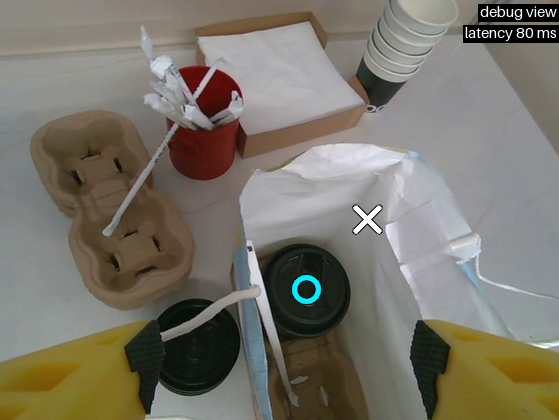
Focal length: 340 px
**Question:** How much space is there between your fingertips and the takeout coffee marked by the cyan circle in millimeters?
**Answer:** Approximately 226 mm

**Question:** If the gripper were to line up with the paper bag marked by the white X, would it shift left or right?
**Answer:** Right

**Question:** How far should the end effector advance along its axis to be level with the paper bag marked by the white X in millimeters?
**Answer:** Approximately 190 mm

